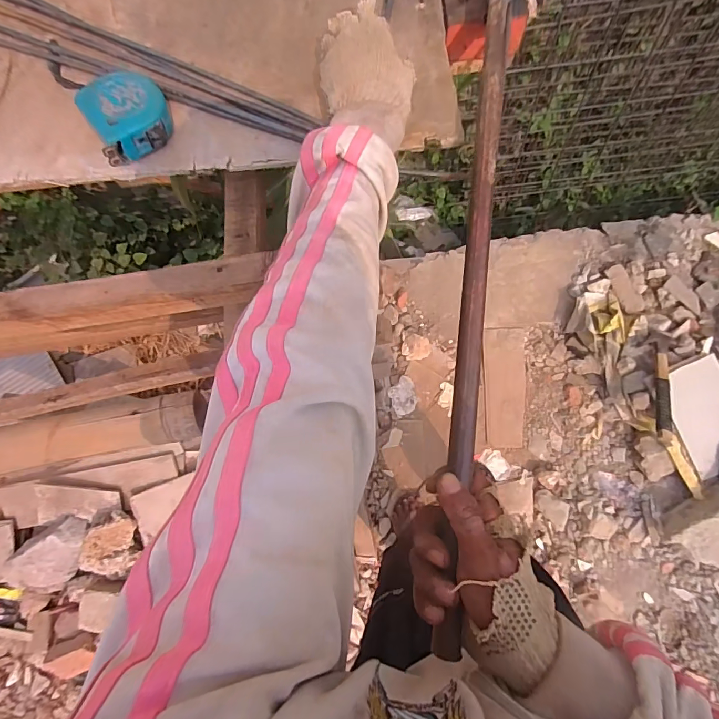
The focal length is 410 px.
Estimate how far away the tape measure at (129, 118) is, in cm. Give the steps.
Endpoints: (105, 74), (151, 154)
Physical span ≈ 9.3 cm
Span in the image = √((151 − 105)² + (154 − 74)²) = 92 px
Distance from the camera = focal length × physical span / span in the image = 410 × 9.3 / 92 = 41.4 cm
